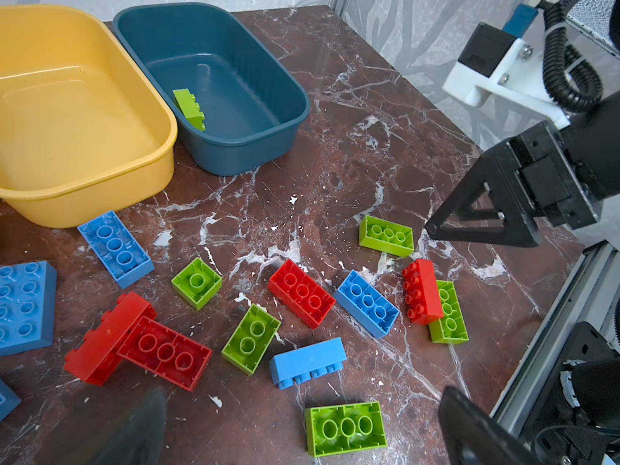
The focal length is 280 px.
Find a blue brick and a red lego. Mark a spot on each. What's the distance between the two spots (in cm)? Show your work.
Blue brick: pixel (117, 248), depth: about 26.3 cm
Red lego: pixel (293, 286), depth: about 27.8 cm
Gap in the image plane: about 16.9 cm
Depth gap = 27.8 - 26.3 = 1.5 cm
Straight-line distance = sqrt(gap in the image plane^2 + depth gap^2) = sqrt(16.9^2 + 1.5^2) = 17.0 cm
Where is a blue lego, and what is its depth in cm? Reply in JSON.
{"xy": [23, 301], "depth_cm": 21.4}
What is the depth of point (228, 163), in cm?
31.6
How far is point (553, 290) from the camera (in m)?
0.400
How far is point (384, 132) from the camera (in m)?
0.476
